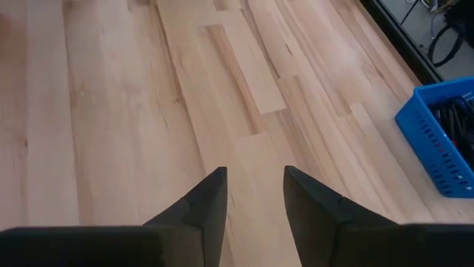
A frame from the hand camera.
[request] Which direction and how far sideways to align the fingertips with the blue basket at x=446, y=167?
[reply] right 9.9 inches
[request] How far back from the lens is the blue basket?
[reply] 11.6 inches
